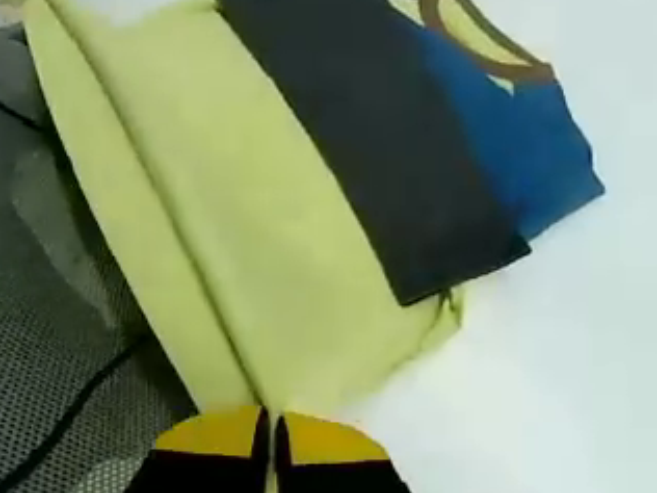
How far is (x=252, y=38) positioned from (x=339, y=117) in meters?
0.11

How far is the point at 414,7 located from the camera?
342mm

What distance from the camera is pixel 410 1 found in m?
0.34

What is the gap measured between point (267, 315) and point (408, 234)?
0.332ft

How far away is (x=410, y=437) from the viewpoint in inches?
9.44

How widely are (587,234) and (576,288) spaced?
42mm

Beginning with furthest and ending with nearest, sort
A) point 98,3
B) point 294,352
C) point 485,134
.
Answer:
1. point 98,3
2. point 485,134
3. point 294,352

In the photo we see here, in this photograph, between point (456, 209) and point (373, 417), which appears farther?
point (456, 209)

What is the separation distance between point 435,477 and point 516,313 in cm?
11.3

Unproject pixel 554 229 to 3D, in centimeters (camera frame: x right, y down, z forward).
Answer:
(16.0, -0.9, 28.2)

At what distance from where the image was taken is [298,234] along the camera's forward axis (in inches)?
10.35

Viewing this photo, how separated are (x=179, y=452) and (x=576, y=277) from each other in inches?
10.95

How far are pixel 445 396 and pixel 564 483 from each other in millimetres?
111

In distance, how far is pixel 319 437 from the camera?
0.321 feet

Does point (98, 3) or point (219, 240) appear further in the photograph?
point (98, 3)

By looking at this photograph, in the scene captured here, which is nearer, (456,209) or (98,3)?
(456,209)

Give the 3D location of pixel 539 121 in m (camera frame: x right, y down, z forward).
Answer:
(0.165, -0.091, 0.302)

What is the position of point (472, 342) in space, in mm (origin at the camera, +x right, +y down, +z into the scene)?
(90, 59, 258)

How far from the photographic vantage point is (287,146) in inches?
11.19

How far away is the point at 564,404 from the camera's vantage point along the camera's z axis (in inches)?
9.65

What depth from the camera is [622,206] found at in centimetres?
28.9

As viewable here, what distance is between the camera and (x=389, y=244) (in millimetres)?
269

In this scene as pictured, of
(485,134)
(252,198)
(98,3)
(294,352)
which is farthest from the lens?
(98,3)
